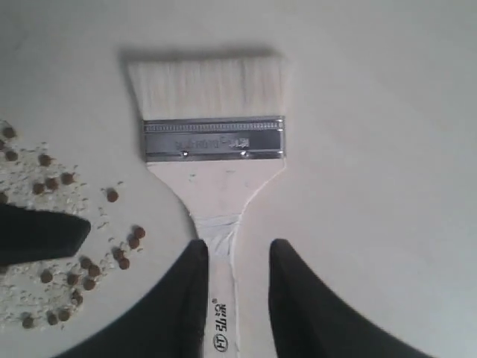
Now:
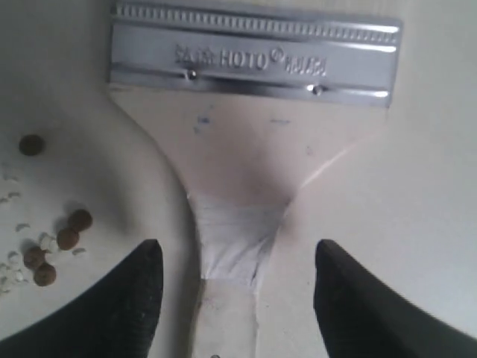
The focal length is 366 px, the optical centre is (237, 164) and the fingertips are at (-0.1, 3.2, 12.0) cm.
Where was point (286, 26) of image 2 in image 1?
[225, 126]
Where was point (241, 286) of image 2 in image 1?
[222, 259]
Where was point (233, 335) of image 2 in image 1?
[220, 286]
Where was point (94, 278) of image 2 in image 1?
[151, 263]
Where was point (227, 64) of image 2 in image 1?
[200, 147]
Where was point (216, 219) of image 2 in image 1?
[205, 225]
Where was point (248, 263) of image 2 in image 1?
[224, 246]
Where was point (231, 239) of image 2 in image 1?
[214, 234]
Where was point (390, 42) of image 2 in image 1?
[279, 126]
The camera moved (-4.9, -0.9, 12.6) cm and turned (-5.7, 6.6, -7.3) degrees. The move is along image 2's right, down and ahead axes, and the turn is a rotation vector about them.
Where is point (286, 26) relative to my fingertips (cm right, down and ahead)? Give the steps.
In image 1: (225, 126)
Lens distortion: small
Corrected for the turn = (225, 126) rotated by (5.7, -6.6, 7.3) degrees = (189, 84)
Disparity in x = 189 − 286 = -97 px
Pixels from centre = 189 − 237 = -48 px
Depth = (focal length × move right − pixels from centre × move ahead) ÷ disparity = (366 × (-4.9) − (-48) × 12.6) ÷ (-97) = (-1793.4 − (-604.8)) ÷ (-97) = -1188.6 ÷ (-97) = 12.3 cm
Right of the camera = (x − centre x) × depth ÷ focal length = (286 − 237) × 12.3 ÷ 366 = 1.6 cm
Down from the camera = (y − centre y) × depth ÷ focal length = (26 − 164) × 12.3 ÷ 366 = -4.6 cm
Offset = (right, down, depth) − fingertips = (1.6, -4.6, 12.3) − (-0.1, 3.2, 12.0) = (1.7, -7.8, 0.3) cm
Between the fingers? no
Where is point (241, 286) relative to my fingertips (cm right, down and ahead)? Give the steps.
In image 1: (222, 259)
Lens distortion: small
Corrected for the turn = (222, 259) rotated by (5.7, -6.6, 7.3) degrees = (171, 217)
Disparity in x = 171 − 241 = -70 px
Pixels from centre = 171 − 237 = -66 px
Depth = (focal length × move right − pixels from centre × move ahead) ÷ disparity = (366 × (-4.9) − (-66) × 12.6) ÷ (-70) = (-1793.4 − (-831.6)) ÷ (-70) = -961.8 ÷ (-70) = 13.7 cm
Right of the camera = (x − centre x) × depth ÷ focal length = (241 − 237) × 13.7 ÷ 366 = 0.1 cm
Down from the camera = (y − centre y) × depth ÷ focal length = (286 − 164) × 13.7 ÷ 366 = 4.6 cm
Offset = (right, down, depth) − fingertips = (0.1, 4.6, 13.7) − (-0.1, 3.2, 12.0) = (0.2, 1.4, 1.7) cm
Between the fingers? no
